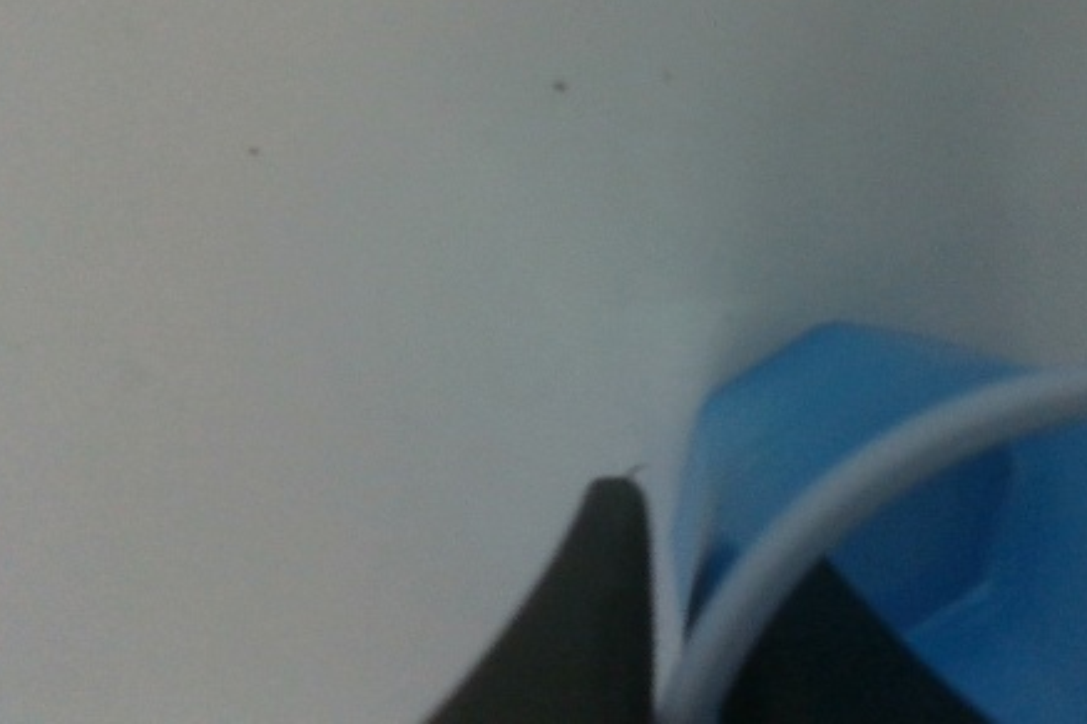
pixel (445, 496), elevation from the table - 0.0 in.
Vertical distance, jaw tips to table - 1.7 in.
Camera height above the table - 6.2 in.
